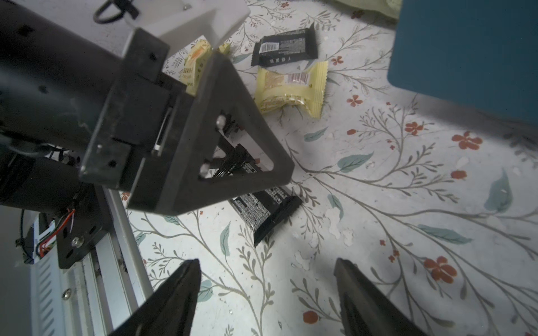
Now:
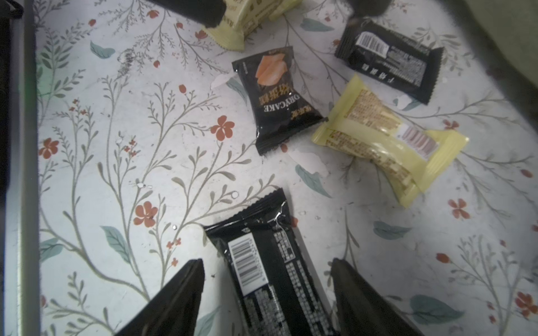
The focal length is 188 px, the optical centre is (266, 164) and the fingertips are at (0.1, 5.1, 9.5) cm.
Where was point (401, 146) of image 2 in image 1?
[289, 86]
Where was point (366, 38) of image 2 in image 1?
[263, 46]
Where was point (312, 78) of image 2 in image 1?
[247, 85]
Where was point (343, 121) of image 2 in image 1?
[263, 94]
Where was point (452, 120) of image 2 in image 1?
[337, 56]
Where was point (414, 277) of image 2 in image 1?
[336, 151]
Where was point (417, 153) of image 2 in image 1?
[299, 84]
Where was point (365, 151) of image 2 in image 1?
[276, 100]
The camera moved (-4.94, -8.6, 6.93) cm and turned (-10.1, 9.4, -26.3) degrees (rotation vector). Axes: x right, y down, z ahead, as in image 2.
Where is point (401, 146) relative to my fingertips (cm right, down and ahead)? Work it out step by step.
Match in image 1: (289, 86)
Lens distortion: small
With the camera's turn undone = (289, 86) rotated by (10.1, -9.4, 26.3) degrees = (302, 60)
Shift in x = 302 − 401 = -99 px
Pixels from centre = 302 − 266 = 36 px
Depth = (focal length × move right − pixels from centre × move ahead) / shift = (188 × (-4.94) − 36 × 6.93) / (-99) = (-928.72 − 249.48) / (-99) = -1178.2 / (-99) = 11.9 cm
Right of the camera = (x − centre x) × depth / focal length = (401 − 266) × 11.9 / 188 = 8.5 cm
Down from the camera = (y − centre y) × depth / focal length = (146 − 164) × 11.9 / 188 = -1.1 cm
From the fingertips = (right, down, depth) − fingertips = (8.5, -1.1, 11.9) − (0.1, 5.1, 9.5) = (8.4, -6.2, 2.4) cm
Would closing now pinch that exact spot? no
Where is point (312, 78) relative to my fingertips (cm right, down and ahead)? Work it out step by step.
Match in image 1: (247, 85)
Lens distortion: small, but non-square pixels can throw off triangulation
Estimated depth ≈ 16.8 cm
Right of the camera ≈ 4.1 cm
Down from the camera ≈ -7.2 cm
From the fingertips = (right, down, depth) − fingertips = (4.1, -7.2, 16.8) − (0.1, 5.1, 9.5) = (4.0, -12.3, 7.3) cm
Would closing now pinch that exact spot? no
